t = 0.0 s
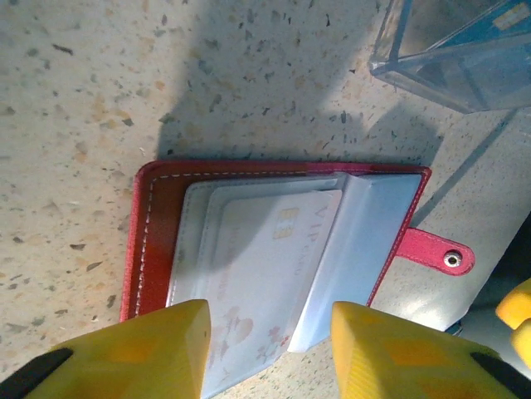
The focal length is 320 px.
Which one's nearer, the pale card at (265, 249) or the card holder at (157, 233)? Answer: The card holder.
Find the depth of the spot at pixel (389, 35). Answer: 11.4 centimeters.
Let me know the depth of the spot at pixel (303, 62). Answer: 9.5 centimeters.
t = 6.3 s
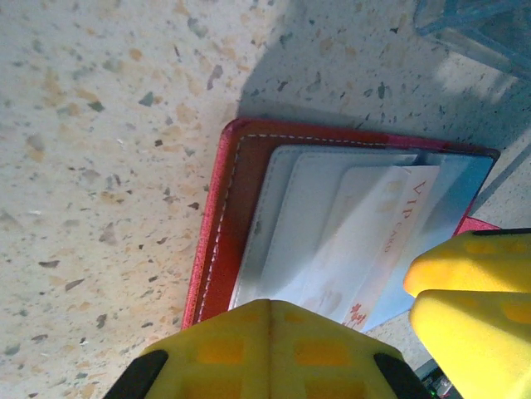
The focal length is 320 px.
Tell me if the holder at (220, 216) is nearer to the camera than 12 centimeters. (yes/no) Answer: Yes.
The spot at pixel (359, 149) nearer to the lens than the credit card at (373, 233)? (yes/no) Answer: Yes.
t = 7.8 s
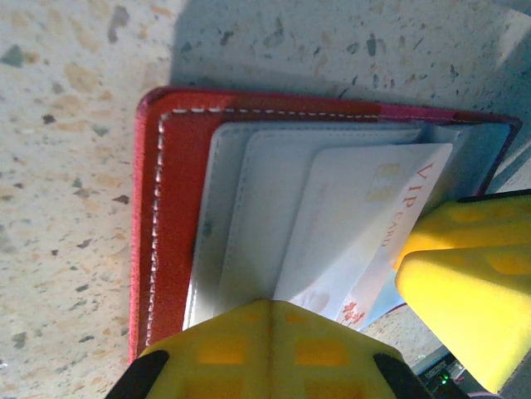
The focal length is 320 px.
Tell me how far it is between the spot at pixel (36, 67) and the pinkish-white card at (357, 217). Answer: 8.0 centimeters.
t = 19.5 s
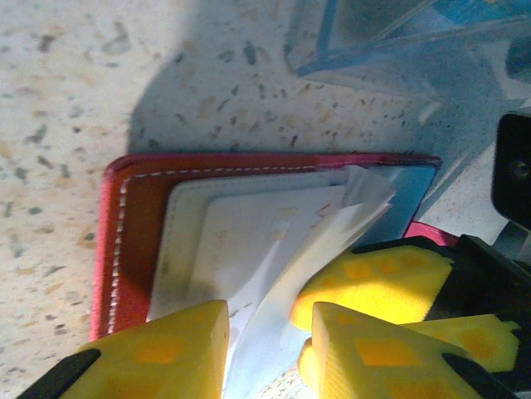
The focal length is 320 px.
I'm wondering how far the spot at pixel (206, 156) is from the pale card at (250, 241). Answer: 3.1 centimeters.
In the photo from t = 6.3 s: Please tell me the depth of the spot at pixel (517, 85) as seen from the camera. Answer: 14.7 centimeters.
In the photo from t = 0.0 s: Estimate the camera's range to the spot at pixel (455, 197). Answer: 24.5 centimeters.
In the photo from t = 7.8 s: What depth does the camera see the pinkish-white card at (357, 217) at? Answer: 9.3 centimeters.
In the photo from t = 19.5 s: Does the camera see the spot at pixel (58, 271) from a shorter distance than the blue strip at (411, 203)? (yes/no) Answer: Yes.
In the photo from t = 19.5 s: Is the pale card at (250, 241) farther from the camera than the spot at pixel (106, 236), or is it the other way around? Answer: The pale card at (250, 241).
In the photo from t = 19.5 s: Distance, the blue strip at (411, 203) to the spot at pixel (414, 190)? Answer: 0.9 centimeters.
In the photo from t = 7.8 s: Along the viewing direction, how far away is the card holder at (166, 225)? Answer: 6.3 centimeters.
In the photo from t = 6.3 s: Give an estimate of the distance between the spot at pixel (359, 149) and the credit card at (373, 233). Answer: 4.2 centimeters.
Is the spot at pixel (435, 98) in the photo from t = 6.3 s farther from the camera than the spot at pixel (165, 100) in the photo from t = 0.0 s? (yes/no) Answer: Yes.
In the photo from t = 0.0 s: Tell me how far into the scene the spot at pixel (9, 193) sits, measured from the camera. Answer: 6.4 centimeters.
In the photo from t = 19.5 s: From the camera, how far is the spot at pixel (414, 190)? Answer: 15.7 centimeters.
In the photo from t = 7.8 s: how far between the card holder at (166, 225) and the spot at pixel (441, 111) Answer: 9.1 centimeters.
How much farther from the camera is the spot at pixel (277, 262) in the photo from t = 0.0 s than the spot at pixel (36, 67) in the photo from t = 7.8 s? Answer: 7.4 centimeters.
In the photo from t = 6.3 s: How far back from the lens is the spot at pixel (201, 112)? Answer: 6.6 centimeters.
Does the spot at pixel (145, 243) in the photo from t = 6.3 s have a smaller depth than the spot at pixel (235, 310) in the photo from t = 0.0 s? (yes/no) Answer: Yes.
